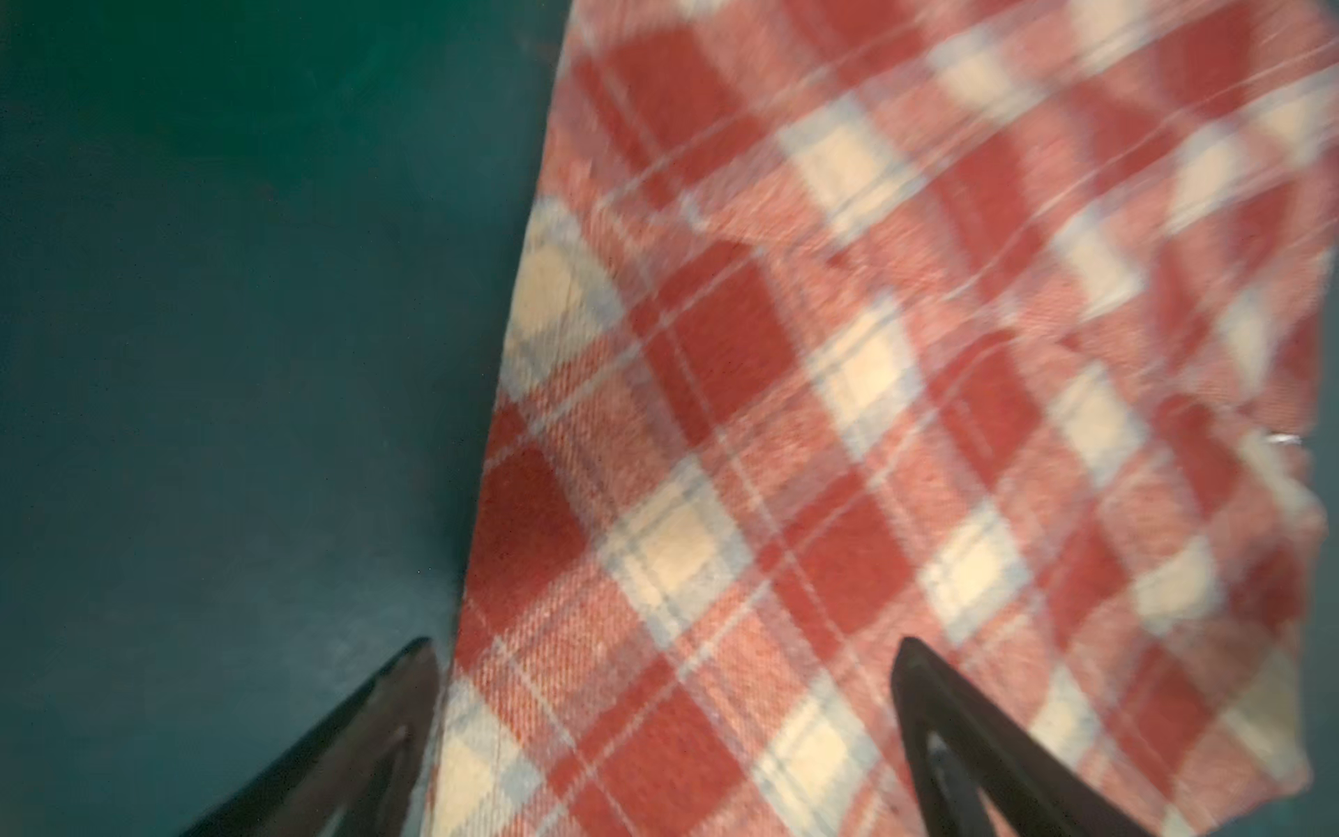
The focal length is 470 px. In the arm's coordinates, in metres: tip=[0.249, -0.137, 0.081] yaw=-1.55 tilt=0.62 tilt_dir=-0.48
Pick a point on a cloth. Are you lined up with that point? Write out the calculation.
Cloth: pixel (724, 363)
Where the gripper would land if lowered vertically: (601, 580)
Error right in the image ≈ 0.043 m
Error up in the image ≈ 0.070 m
Image right, in the arm's axes = (cos(yaw), sin(yaw)) = (cos(-1.55), sin(-1.55)) = (0.021, -1.000)
Image up, in the arm's axes = (-sin(yaw), cos(yaw)) = (1.000, 0.021)
Move = error right × image right + error up × image up = 0.043 × (0.021, -1.000) + 0.070 × (1.000, 0.021) = (0.071, -0.042) m
New position = tip + move = (0.249, -0.137) + (0.071, -0.042) = (0.320, -0.179) m
Distance to move = √(0.071² + (-0.042)²) = 0.082 m
Lined up (within 0.02 m)? 0.082 ≥ 0.02, so no
